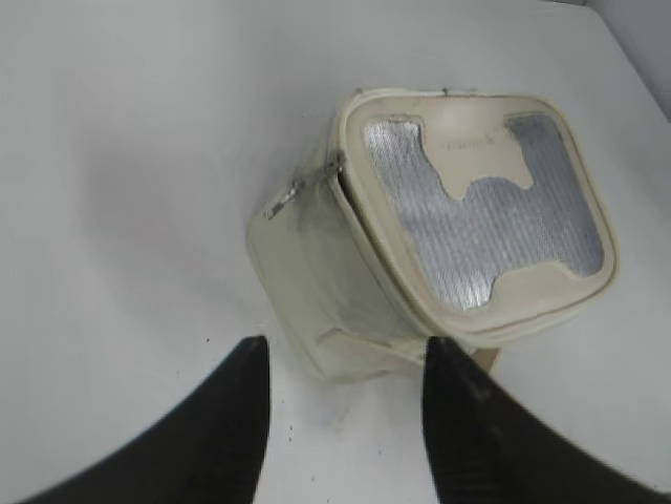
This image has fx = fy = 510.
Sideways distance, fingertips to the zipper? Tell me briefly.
Best guess: 2.0 centimetres to the left.
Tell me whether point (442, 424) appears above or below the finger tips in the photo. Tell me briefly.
In the photo, point (442, 424) is below the finger tips.
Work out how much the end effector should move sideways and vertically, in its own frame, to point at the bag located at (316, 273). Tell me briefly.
Move 1.5 centimetres to the left and 5.3 centimetres down.
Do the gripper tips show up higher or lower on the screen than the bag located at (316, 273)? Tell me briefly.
The gripper tips are lower in the image.
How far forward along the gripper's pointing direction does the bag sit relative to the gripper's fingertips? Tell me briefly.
Close to 16.4 centimetres.
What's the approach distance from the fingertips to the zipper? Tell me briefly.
16.6 centimetres or so.
